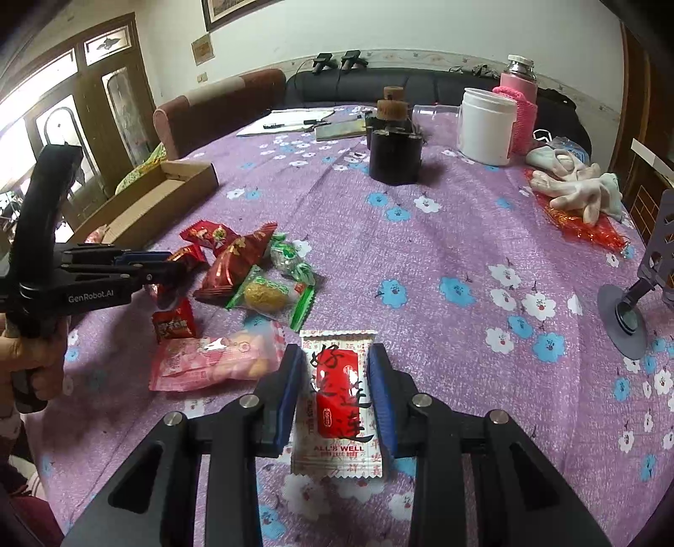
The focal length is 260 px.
From where the picture was taken, the spot at pixel (237, 99) is about 122.4 cm away.
From where the picture was taken, the spot at pixel (409, 391) is about 8.2 cm away.
From where the picture was taken, the spot at pixel (439, 395) is about 12.3 cm away.
From where the picture was taken, the spot at pixel (119, 229) is about 29.9 cm away.
From where the picture was taken, the spot at pixel (319, 299) is about 17.6 cm away.
From where the picture was taken, the spot at pixel (142, 230) is about 24.3 cm away.
The spot at pixel (337, 285) lies at roughly 18.2 cm from the camera.
